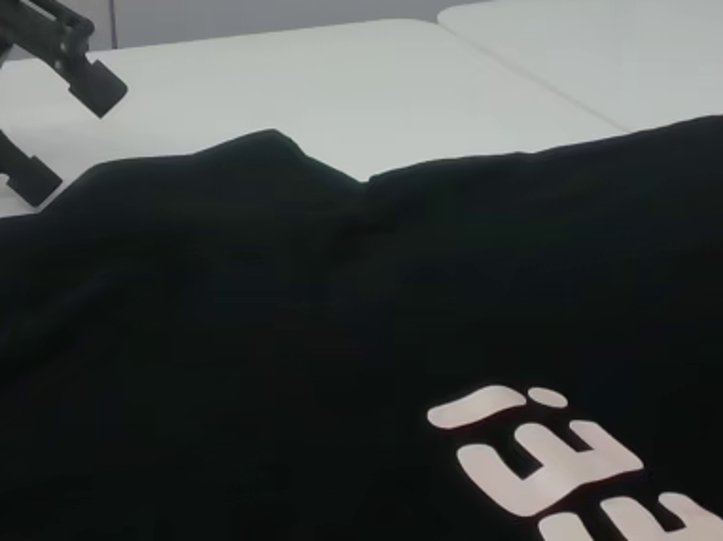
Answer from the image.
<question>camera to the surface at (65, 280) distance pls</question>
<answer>464 millimeters</answer>
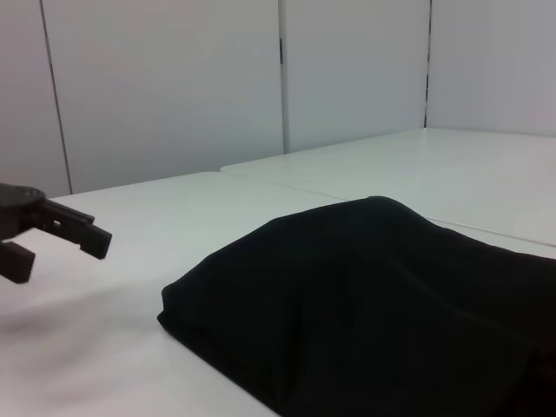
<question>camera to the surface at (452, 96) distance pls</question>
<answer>1142 millimeters</answer>
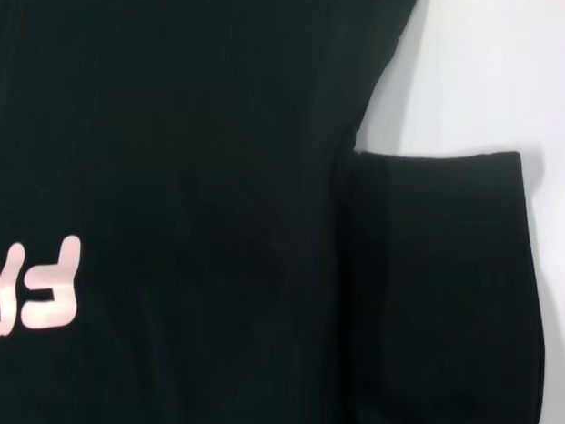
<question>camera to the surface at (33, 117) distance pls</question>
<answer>330 millimeters</answer>
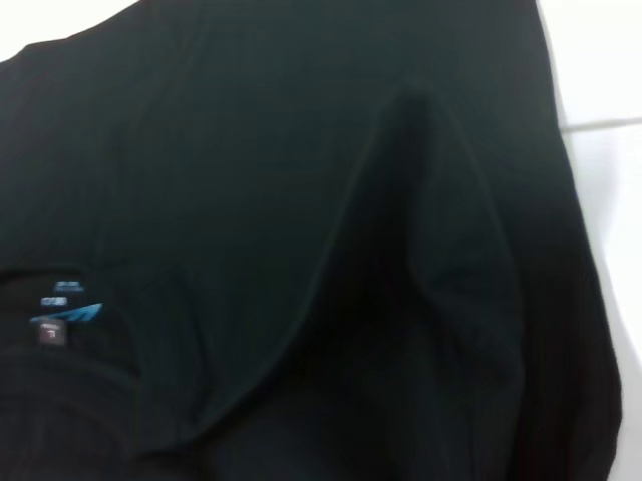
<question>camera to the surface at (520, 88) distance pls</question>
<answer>310 millimeters</answer>
